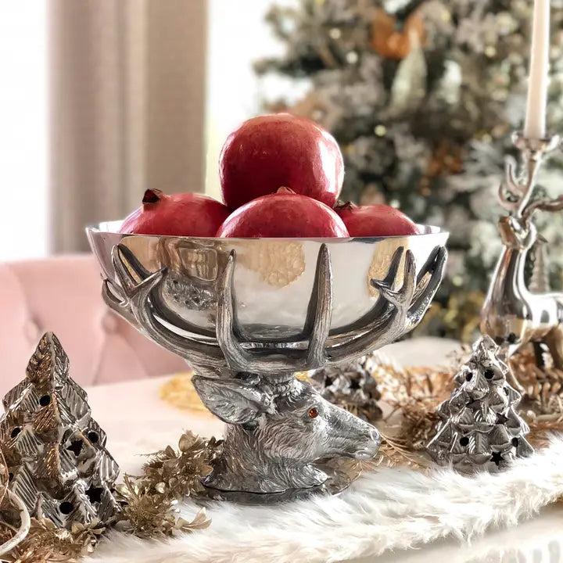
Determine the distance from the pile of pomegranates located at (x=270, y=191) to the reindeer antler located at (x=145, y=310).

About 14.7 centimetres

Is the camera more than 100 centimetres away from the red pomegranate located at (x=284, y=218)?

No

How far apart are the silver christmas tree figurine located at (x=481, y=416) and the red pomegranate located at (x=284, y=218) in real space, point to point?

About 26.2 centimetres

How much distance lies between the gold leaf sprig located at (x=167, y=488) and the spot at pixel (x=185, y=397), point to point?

About 34.9 centimetres

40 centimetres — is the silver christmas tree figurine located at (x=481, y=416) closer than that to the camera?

No

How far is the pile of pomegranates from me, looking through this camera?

About 91.1 centimetres

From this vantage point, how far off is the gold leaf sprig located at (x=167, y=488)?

About 88.4 centimetres

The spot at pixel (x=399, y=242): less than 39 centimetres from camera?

No

